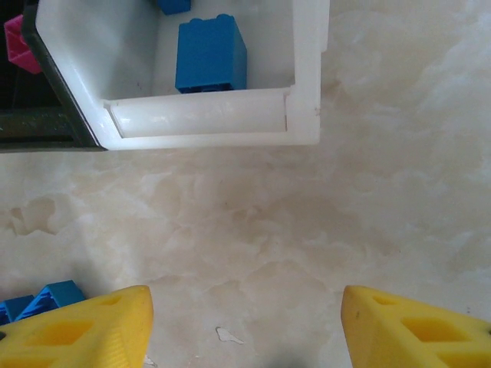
Input: Scanning the photo from right to left, which object comes up first: the blue lego near (212, 51) or the magenta-pink lego near (19, 54)? Return JSON.
Output: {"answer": "the blue lego"}
Input: With pixel columns counted from the left edge, is the magenta-pink lego near (19, 54)'s column minus the centre column positive or negative? Return JSON.
Output: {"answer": "negative"}
Input: If the hand sits mid-frame, which side of it, left or right, has less room to spare because of the white bin near (113, 49)? Return JSON.
Output: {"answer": "left"}
Input: Looking from the bottom of the picture upward, is the blue brick near (12, 306) seen later than the blue lego near (212, 51)? Return JSON.
Output: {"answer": "no"}
Input: Is the x-value of the blue brick near (12, 306) larger than that of the blue lego near (212, 51) in the image? Return JSON.
Output: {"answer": "no"}
Input: Reading the photo row by row from the top, which of the blue lego near (212, 51) or the blue brick near (12, 306) would you reach first? Return JSON.
Output: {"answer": "the blue lego"}
